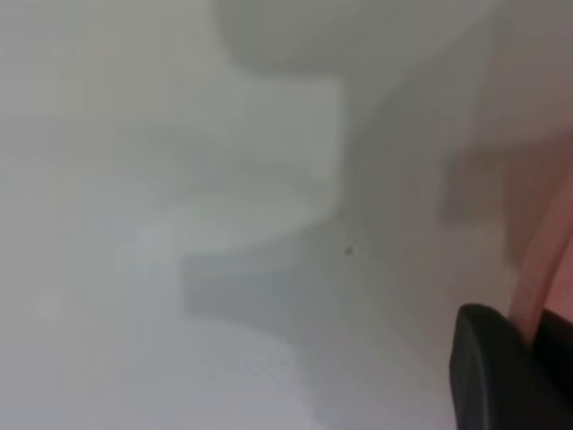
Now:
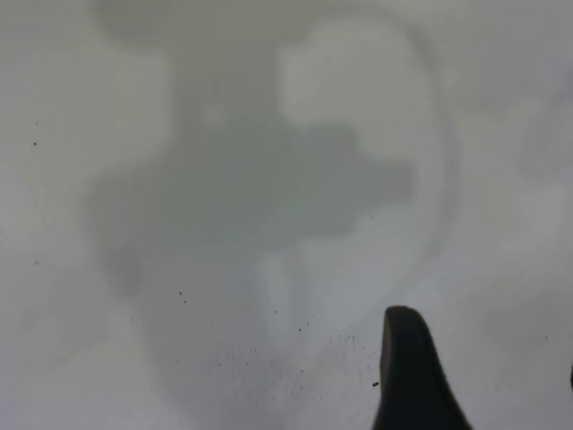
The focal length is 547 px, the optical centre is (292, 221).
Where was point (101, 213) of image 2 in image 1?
[420, 355]
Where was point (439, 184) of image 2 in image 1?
out of view
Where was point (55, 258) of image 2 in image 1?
[342, 408]
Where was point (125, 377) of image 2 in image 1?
out of view
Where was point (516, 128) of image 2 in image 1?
out of view
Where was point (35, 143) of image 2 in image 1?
[343, 247]
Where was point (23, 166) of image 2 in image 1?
[323, 278]
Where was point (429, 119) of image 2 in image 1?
out of view
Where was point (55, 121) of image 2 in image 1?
[379, 219]
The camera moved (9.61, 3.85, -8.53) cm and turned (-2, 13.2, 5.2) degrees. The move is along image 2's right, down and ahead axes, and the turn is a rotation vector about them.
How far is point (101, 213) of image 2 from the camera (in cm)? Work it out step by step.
In image 1: (420, 355)
Lens distortion: small
Corrected for the turn = (420, 355) rotated by (2, -13.2, -5.2) degrees = (302, 325)
Disparity in x = 302 − 101 = 201 px
Pixels from centre = 302 − 292 = 10 px
Depth = (focal length × move right − pixels from centre × move ahead) ÷ disparity = (547 × 9.61 − 10 × (-8.53)) ÷ 201 = (5256.67 − (-85.3)) ÷ 201 = 5341.97 ÷ 201 = 26.6 cm
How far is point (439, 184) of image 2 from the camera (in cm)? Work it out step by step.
In image 1: out of view, so can't triangulate
Depth by eye ≈ 28.9 cm
